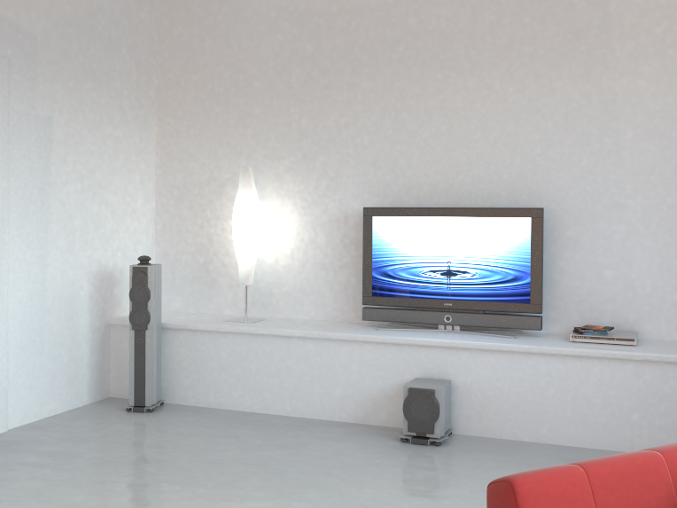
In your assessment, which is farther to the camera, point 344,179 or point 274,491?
point 344,179

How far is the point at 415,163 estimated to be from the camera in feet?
20.0

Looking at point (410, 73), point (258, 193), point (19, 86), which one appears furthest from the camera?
point (258, 193)

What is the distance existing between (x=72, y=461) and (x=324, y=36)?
369 cm

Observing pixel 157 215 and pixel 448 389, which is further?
pixel 157 215

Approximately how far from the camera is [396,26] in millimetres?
6114

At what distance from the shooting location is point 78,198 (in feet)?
20.1

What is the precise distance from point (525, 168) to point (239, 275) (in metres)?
2.38

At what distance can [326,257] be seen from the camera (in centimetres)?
642

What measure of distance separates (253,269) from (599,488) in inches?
164

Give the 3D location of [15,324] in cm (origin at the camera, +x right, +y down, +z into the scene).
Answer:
(-225, 49, 558)

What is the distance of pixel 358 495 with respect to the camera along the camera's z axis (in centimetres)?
425

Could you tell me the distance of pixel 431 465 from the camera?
188 inches

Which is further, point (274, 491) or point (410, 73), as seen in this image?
point (410, 73)

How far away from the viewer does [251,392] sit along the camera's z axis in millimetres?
6050

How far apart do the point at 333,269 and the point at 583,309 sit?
1.98m

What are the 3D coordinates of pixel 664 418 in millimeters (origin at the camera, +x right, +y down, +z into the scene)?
(2054, 1039, 4922)

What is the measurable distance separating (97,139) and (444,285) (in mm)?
2974

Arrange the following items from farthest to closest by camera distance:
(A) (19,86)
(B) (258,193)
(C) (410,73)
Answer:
1. (B) (258,193)
2. (C) (410,73)
3. (A) (19,86)

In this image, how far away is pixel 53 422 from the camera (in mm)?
5750

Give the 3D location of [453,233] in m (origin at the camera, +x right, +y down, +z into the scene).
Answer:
(0.85, -0.15, 5.76)

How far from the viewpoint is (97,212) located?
6323mm

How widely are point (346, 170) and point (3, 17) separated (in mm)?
2698
